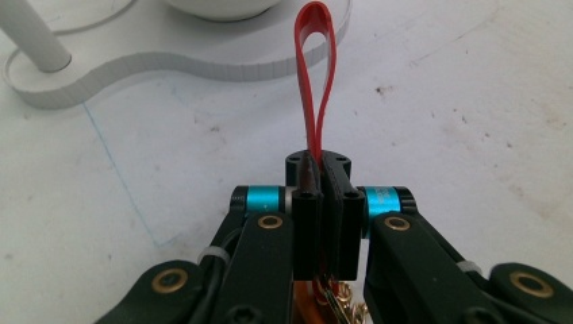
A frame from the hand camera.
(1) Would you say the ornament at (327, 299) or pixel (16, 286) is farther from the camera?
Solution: pixel (16, 286)
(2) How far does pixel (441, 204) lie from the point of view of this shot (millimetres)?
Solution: 162
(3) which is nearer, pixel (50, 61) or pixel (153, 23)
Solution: pixel (50, 61)
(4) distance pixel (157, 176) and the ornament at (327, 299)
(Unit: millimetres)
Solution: 120
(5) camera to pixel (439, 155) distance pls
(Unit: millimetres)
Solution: 178
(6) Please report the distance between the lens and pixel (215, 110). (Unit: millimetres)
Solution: 190
